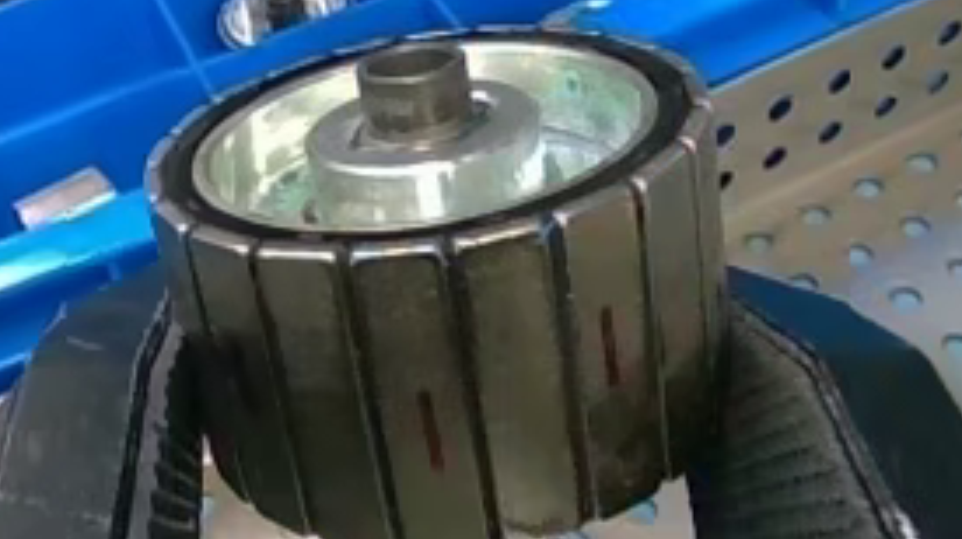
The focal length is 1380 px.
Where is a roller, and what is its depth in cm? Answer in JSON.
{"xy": [432, 271], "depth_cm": 7.6}
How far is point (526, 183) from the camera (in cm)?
8.2
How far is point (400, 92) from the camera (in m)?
0.086
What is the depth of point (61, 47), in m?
0.343
